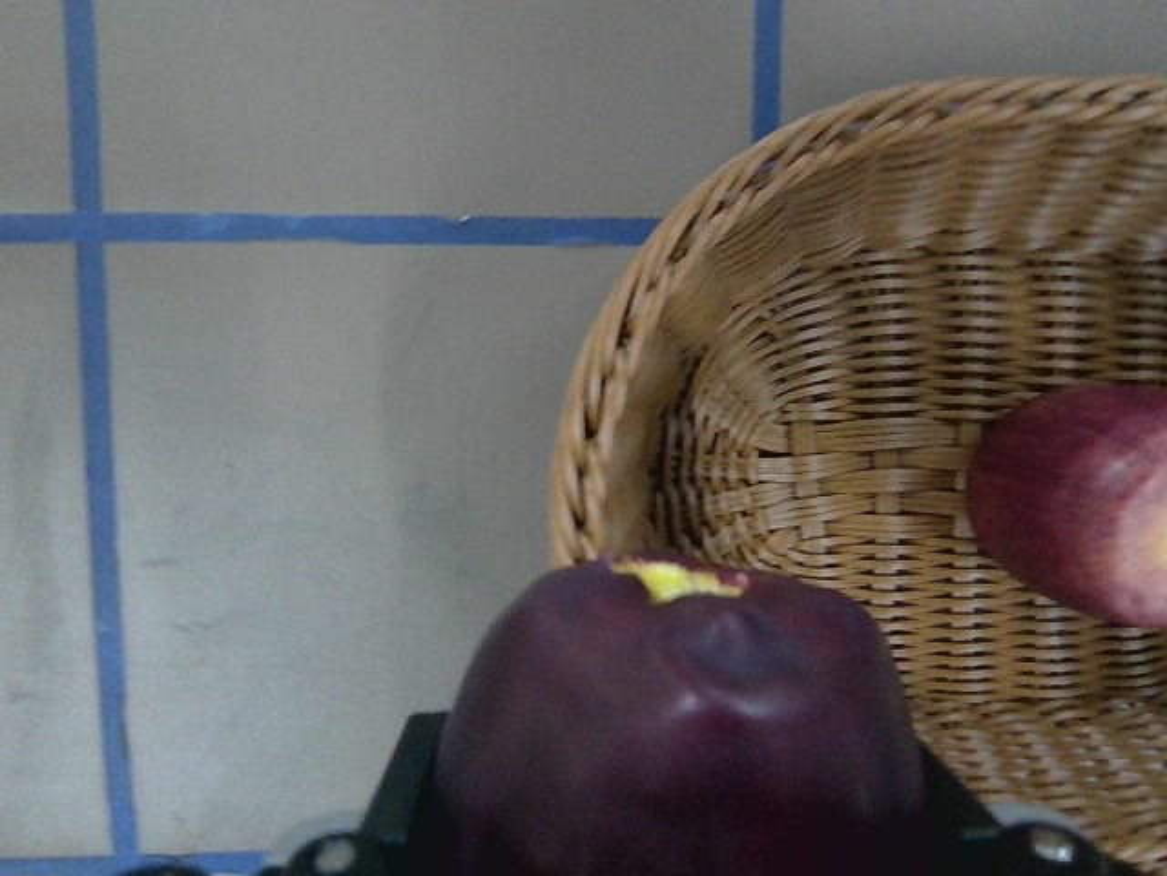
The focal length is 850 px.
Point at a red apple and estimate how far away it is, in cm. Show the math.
Location: (1067, 473)
Opposite edges: (1066, 387), (1066, 604)
Apparent span = 604 - 387 = 217 px
Real span ≈ 7.0 cm
Distance from the camera = focal length · real span / apparent span = 850 · 7.0 / 217 = 27.4 cm
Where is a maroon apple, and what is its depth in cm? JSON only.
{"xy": [666, 716], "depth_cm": 12.9}
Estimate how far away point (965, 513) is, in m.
0.305
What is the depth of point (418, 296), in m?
0.297
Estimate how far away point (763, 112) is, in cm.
29.6
